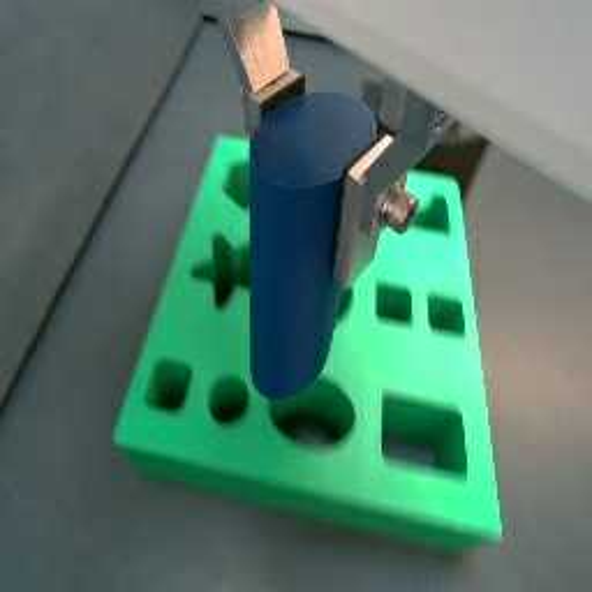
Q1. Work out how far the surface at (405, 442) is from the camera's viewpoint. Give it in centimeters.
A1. 27.0 centimeters

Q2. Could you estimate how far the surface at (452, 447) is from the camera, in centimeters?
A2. 24.2 centimeters

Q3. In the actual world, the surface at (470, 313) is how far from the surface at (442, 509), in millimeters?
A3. 113 millimeters

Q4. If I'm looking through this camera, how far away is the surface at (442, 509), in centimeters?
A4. 20.6 centimeters

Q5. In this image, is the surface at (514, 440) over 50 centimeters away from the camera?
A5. No

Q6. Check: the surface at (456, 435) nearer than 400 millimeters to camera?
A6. Yes

